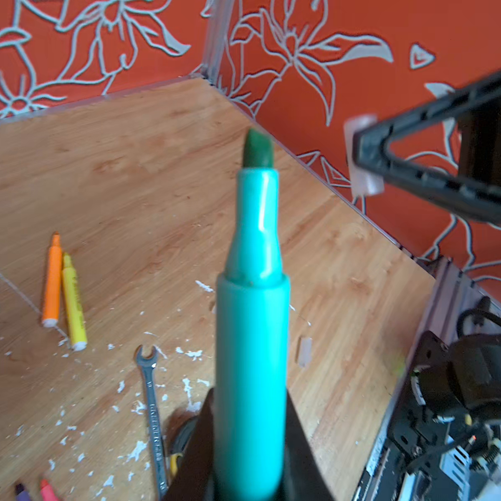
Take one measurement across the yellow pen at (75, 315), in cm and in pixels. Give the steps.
True span: about 12.1 cm
Opposite edges: (66, 253), (80, 350)
Apparent span = sqrt((80 - 66)^2 + (350 - 253)^2) = 98 px
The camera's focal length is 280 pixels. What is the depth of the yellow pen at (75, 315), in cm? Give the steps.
Depth = focal length * true span / apparent span = 280 * 12.1 / 98 = 34.6 cm
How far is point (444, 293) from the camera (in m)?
0.56
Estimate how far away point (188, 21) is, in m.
0.64
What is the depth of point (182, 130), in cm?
58.7
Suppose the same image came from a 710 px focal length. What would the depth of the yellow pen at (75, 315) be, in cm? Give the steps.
Depth = focal length * true span / apparent span = 710 * 12.1 / 98 = 87.7 cm
